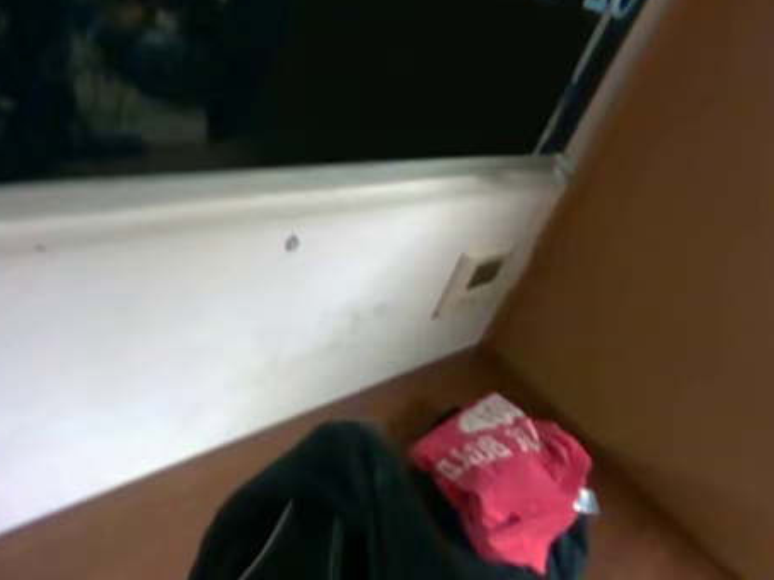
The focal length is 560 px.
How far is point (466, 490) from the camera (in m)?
0.69
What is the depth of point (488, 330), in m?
1.10
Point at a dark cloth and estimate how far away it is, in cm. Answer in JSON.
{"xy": [328, 519], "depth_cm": 6.7}
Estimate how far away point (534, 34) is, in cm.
71.7
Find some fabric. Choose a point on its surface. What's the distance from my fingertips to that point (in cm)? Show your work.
Where the fingertips would meet: at (355, 469), depth ~ 9.5 cm
Fabric: at (505, 463), depth ~ 70.0 cm
Ahead = object depth - fingertip depth = 70.0 - 9.5 = 60.5 cm
Right of the fingertips ~ 18.4 cm
Down from the fingertips ~ 20.6 cm
Total distance = sqrt(ahead**2 + right**2 + down**2) = sqrt(60.5**2 + 18.4**2 + 20.6**2) = 66.5 cm
